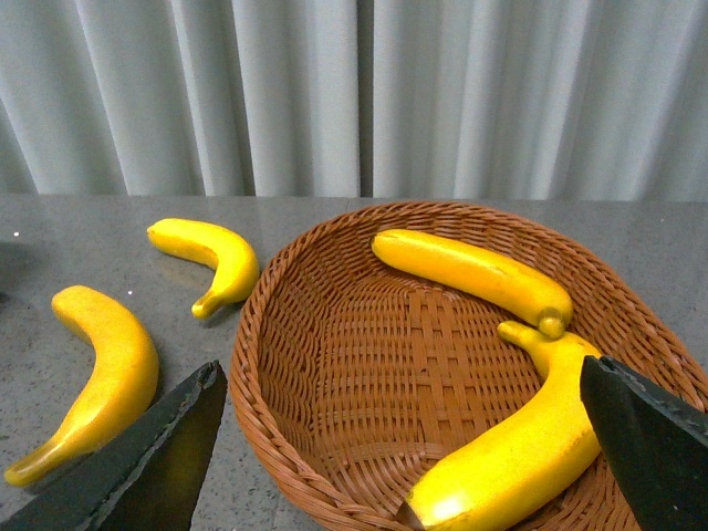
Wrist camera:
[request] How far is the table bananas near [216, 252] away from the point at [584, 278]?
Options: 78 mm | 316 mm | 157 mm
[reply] 316 mm
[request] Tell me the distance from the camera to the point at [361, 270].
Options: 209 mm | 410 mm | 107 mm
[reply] 410 mm
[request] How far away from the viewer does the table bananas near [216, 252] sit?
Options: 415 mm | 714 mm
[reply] 415 mm
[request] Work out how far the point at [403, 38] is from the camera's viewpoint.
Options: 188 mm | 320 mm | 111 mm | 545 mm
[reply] 545 mm
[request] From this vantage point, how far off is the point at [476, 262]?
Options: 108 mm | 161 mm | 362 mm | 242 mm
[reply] 362 mm
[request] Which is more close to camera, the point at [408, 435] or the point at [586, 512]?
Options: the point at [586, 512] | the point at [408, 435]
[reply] the point at [586, 512]
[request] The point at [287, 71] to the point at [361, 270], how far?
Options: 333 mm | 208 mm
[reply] 333 mm
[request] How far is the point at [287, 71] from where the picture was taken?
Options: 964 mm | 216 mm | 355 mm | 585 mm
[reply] 585 mm
